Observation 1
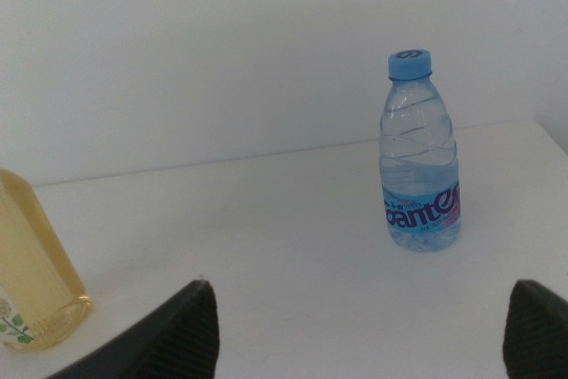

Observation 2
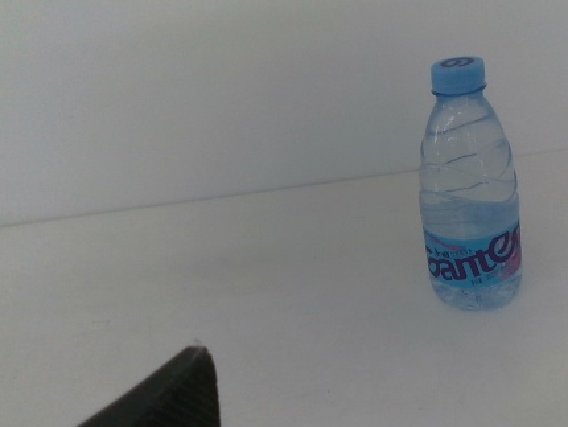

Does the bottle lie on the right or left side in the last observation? Right
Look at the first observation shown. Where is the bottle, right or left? Right
